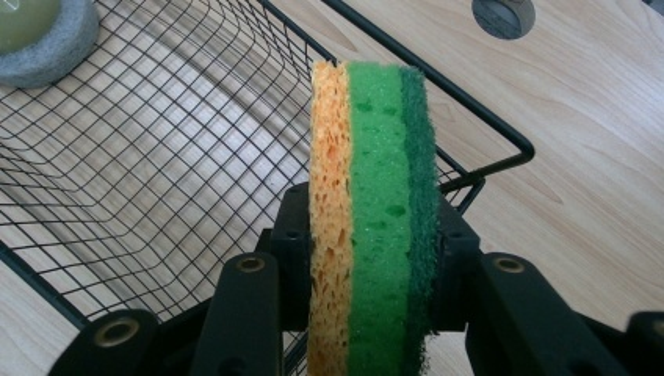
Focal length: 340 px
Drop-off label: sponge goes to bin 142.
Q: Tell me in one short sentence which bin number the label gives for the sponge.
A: The label gives bin 142 for the sponge.
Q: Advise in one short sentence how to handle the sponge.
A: Grip it firmly enough to hold it without squashing it too much.
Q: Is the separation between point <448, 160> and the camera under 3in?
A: no
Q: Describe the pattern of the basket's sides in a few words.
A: Black wire grid
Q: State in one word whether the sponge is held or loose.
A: Held
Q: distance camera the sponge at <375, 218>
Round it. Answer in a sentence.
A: The sponge at <375, 218> appears at a camera distance of 3in.
